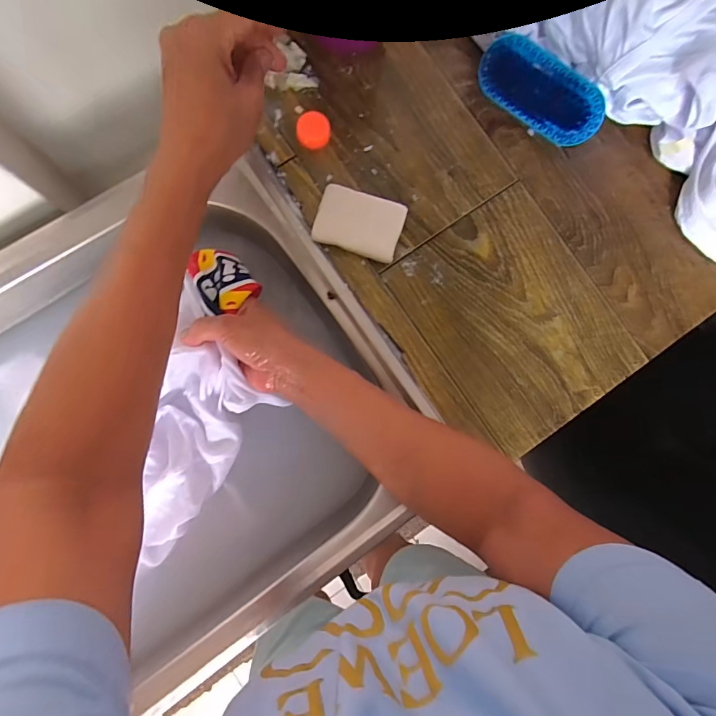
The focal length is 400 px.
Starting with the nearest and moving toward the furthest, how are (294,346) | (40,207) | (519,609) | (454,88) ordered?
(519,609)
(294,346)
(40,207)
(454,88)

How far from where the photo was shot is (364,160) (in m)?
0.394

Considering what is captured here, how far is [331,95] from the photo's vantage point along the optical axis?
0.399 m

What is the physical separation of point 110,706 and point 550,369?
38.8 cm

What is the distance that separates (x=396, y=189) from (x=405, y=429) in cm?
23.3

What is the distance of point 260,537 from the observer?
424 millimetres

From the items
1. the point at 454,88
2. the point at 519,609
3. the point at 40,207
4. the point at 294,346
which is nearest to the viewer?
the point at 519,609

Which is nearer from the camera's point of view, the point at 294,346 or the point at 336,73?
the point at 294,346

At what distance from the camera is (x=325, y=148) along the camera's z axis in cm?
39.1

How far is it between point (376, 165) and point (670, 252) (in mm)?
309

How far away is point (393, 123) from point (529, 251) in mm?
185

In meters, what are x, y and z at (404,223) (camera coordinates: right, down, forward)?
(0.044, -0.128, 0.385)

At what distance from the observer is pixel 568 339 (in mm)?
396

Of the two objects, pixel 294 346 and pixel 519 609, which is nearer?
pixel 519 609

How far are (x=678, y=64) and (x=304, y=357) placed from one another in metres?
0.411

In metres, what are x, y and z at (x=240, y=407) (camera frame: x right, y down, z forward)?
(-0.110, 0.046, 0.379)

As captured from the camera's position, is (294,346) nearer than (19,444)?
No

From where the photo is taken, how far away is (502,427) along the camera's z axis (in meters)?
0.383

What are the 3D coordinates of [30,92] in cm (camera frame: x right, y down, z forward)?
(-28.4, -23.0, 35.1)

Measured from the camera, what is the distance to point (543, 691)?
163mm

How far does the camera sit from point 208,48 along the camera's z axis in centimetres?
25.1

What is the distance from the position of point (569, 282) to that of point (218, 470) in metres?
0.394

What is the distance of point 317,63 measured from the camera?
1.309 feet
